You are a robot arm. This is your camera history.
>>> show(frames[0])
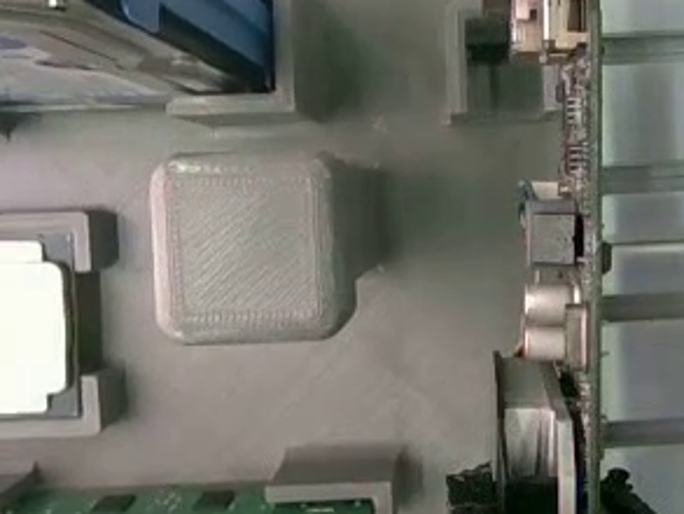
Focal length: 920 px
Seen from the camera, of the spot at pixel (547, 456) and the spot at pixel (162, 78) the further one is the spot at pixel (162, 78).
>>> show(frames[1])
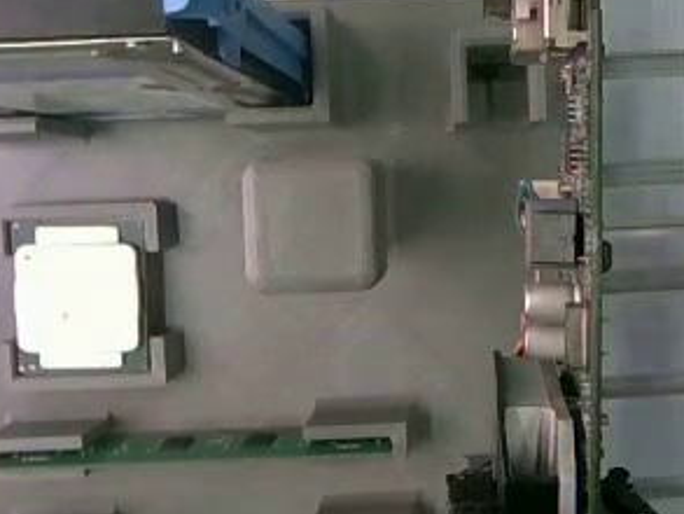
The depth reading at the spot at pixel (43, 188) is 352 millimeters.
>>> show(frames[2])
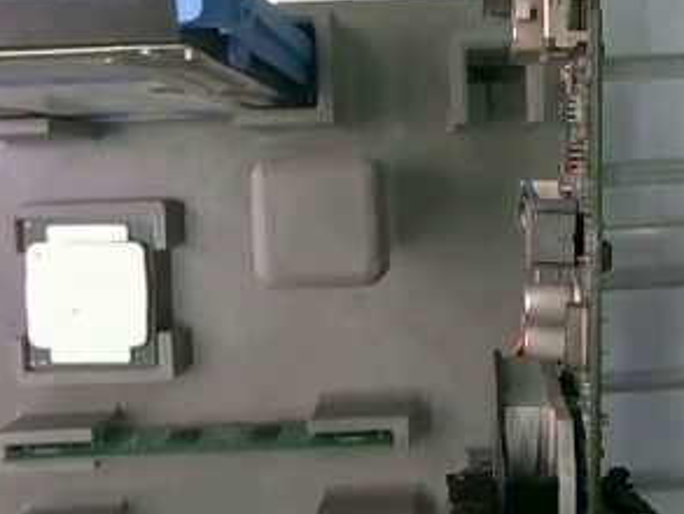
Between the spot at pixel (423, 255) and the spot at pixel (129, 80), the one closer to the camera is the spot at pixel (129, 80).
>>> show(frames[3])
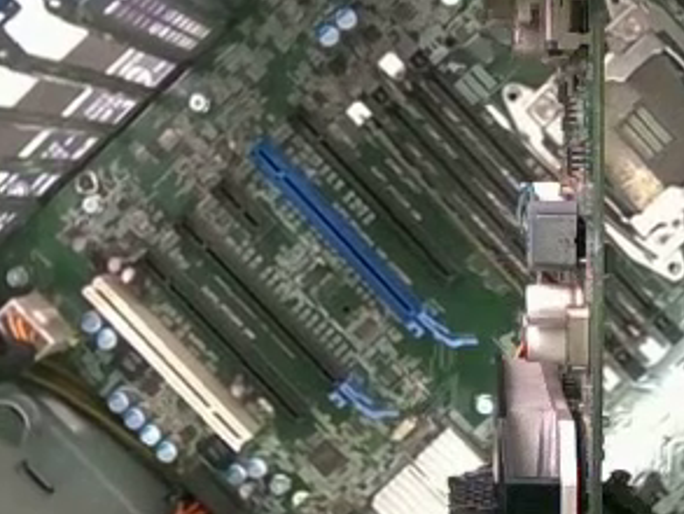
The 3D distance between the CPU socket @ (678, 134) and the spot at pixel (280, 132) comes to 156 millimeters.
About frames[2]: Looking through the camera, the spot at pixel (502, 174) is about 339 millimeters away.
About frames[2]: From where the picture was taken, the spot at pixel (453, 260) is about 344 millimeters away.
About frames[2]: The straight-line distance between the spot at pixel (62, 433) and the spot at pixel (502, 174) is 181 millimeters.
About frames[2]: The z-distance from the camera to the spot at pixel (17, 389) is 368 millimeters.
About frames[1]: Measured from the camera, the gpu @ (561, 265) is 143 millimeters away.
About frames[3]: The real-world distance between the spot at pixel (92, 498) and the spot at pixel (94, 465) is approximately 18 millimeters.
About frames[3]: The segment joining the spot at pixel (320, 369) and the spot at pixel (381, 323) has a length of 30 millimeters.
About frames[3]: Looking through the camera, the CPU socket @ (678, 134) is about 345 millimeters away.
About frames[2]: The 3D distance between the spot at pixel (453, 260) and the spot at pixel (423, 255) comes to 11 millimeters.
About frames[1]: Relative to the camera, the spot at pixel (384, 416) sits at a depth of 330 millimeters.
